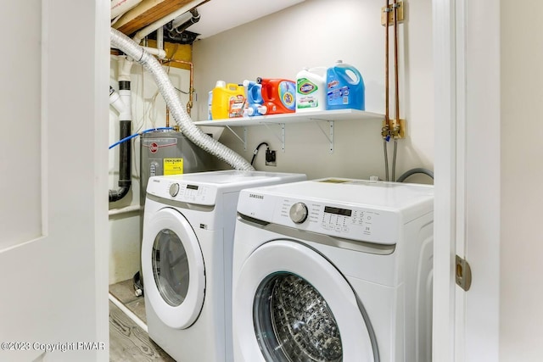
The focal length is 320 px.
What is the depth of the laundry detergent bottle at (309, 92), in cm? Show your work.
Edge pixels: (311, 68), (311, 111)
True size ≈ 25.1 cm
Size in the image = 111 − 68 = 43 px
Depth = focal length × true size / size in the image = 320 × 25.1 / 43 = 186.8 cm
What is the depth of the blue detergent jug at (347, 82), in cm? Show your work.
Edge pixels: (340, 60), (340, 109)
True size ≈ 27.2 cm
Size in the image = 109 − 60 = 49 px
Depth = focal length × true size / size in the image = 320 × 27.2 / 49 = 177.6 cm
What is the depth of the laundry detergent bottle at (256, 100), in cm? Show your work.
Edge pixels: (254, 81), (254, 116)
True size ≈ 24.0 cm
Size in the image = 116 − 81 = 35 px
Depth = focal length × true size / size in the image = 320 × 24.0 / 35 = 219.4 cm
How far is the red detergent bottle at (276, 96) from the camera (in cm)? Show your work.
Edge pixels: (257, 82), (295, 82)
True size ≈ 25.1 cm
Size in the image = 295 − 257 = 38 px
Depth = focal length × true size / size in the image = 320 × 25.1 / 38 = 211.4 cm
